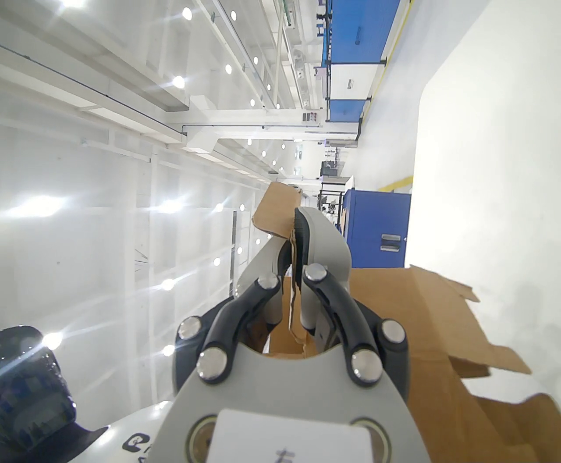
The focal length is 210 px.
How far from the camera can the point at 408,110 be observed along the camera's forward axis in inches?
105.91

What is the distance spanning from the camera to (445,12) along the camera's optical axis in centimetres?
176.9

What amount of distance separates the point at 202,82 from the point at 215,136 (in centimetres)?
120.7

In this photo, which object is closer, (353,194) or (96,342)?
(353,194)

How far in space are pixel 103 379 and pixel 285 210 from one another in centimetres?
519.6

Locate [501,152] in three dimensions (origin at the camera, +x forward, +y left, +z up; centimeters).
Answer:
(33.1, -34.8, 11.5)

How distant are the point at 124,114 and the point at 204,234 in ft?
10.375

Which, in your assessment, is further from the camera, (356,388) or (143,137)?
(143,137)

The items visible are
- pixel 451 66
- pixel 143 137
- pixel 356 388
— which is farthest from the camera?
pixel 143 137

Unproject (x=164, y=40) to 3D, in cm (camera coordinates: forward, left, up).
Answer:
(361.4, 233.1, 338.9)

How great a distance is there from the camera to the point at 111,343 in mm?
3397

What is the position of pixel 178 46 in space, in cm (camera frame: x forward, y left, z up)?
(392.9, 221.0, 350.7)

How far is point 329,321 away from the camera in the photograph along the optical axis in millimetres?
75

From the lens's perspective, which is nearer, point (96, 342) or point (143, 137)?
point (96, 342)

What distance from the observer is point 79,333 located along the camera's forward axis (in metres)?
2.935

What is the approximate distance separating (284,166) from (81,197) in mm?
5567

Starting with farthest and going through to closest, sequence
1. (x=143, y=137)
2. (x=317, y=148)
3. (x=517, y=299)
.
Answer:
(x=317, y=148), (x=143, y=137), (x=517, y=299)

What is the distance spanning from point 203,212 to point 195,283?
183.5cm

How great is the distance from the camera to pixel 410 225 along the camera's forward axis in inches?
26.49

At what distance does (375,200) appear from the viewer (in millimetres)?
1333

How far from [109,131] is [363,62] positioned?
474.4 cm

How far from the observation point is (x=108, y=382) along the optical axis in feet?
10.801

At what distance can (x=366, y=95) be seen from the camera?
4646 mm
